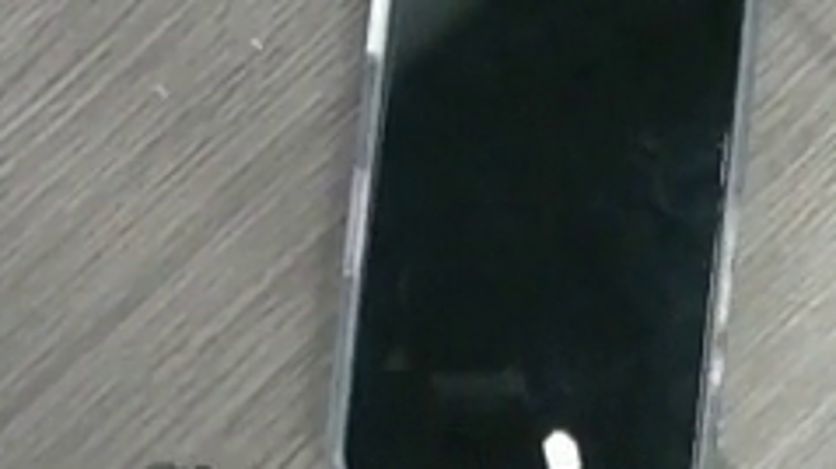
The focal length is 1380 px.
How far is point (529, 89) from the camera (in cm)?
26.9
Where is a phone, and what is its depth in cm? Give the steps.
Location: (550, 141)
Edge pixels: (362, 130), (738, 168)
Size in pixels = √((738 - 362)² + (168 - 130)²) = 378 px
Real size ≈ 7.4 cm
Depth = focal length × real size / size in pixels = 1380 × 7.4 / 378 = 27.0 cm
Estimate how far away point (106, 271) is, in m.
0.270
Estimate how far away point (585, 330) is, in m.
0.271
